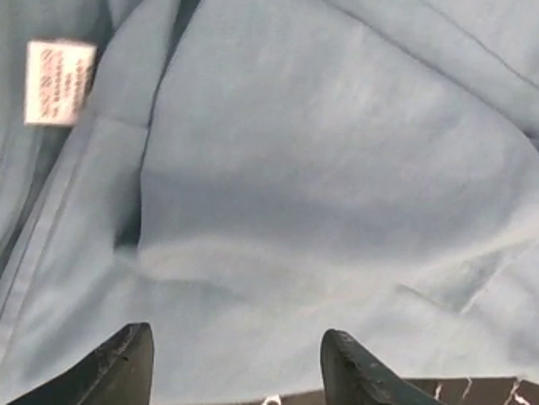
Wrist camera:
(1) Does the small white neck label measure less than 3 cm from side to side?
Solution: yes
(2) Where along the depth axis is the small white neck label, counting from the camera (cm)?
Solution: 18.7 cm
